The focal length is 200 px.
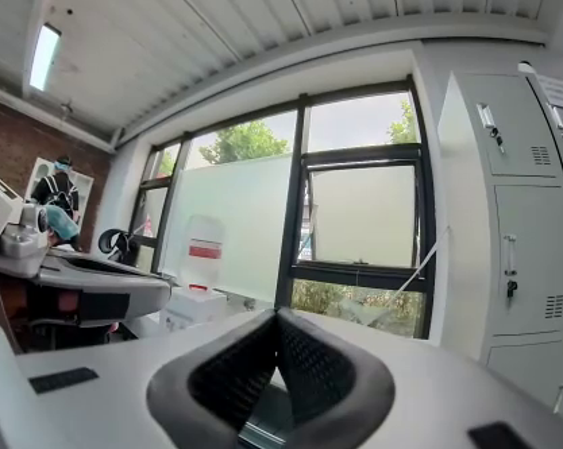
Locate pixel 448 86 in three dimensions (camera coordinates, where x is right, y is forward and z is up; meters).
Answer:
(0.677, 0.574, 0.538)

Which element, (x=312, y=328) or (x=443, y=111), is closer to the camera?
(x=312, y=328)

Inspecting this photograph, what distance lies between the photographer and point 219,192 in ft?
6.31

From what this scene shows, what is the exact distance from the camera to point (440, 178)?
0.88m

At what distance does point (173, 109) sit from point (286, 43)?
154.3 cm

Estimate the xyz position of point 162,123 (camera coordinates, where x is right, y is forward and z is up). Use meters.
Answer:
(-1.565, 2.258, 1.308)

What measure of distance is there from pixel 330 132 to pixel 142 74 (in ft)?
7.16

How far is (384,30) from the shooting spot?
98.5 cm

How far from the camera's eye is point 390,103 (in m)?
1.34

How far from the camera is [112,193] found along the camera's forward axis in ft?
8.51

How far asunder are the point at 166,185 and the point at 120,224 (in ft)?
3.17

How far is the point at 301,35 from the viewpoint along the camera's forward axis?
1293mm

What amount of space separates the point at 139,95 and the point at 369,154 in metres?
2.79

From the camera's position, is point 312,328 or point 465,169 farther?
point 465,169

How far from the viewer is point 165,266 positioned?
2155 millimetres

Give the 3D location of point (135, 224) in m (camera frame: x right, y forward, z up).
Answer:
(-2.131, 2.618, -0.029)

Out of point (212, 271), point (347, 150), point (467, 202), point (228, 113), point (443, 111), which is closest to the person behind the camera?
point (467, 202)

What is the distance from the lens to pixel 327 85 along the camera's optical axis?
4.901 feet

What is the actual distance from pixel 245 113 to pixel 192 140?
2.880ft

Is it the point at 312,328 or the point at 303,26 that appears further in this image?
the point at 303,26

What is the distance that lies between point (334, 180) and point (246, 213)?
77.1 cm

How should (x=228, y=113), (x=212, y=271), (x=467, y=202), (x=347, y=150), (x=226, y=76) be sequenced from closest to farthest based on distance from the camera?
1. (x=467, y=202)
2. (x=212, y=271)
3. (x=347, y=150)
4. (x=226, y=76)
5. (x=228, y=113)

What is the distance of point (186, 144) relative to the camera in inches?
93.20
